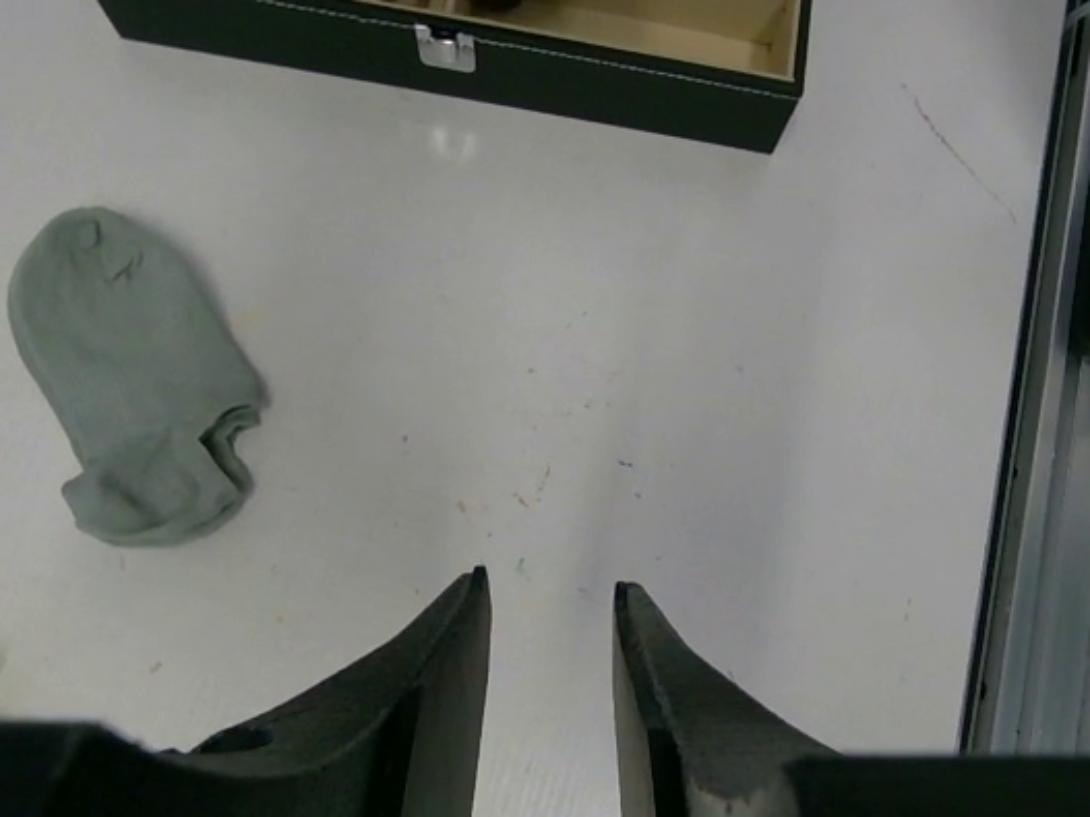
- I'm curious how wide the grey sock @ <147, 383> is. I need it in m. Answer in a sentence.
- The grey sock @ <147, 383> has a width of 0.083 m.
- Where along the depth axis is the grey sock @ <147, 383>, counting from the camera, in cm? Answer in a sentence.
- The camera is separated from the grey sock @ <147, 383> by 36.1 cm.
